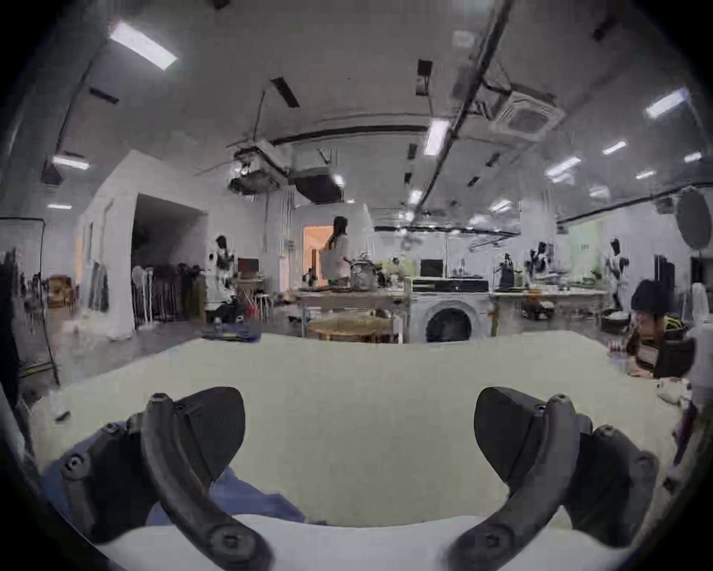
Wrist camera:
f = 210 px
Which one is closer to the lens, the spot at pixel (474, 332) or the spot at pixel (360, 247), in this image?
spot at pixel (474, 332)

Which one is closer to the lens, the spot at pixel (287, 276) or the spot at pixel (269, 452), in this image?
spot at pixel (269, 452)

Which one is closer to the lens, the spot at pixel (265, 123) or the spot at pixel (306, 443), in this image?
spot at pixel (306, 443)

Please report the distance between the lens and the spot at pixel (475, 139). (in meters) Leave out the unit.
5.09

